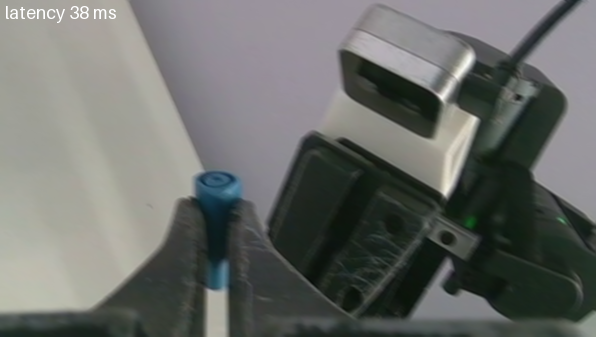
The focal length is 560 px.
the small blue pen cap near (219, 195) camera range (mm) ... 134
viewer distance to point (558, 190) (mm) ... 699
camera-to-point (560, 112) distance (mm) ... 285
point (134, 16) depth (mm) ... 789
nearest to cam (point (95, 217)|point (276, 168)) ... point (95, 217)
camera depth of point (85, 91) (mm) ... 552
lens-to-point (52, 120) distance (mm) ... 482
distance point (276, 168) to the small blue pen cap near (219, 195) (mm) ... 635
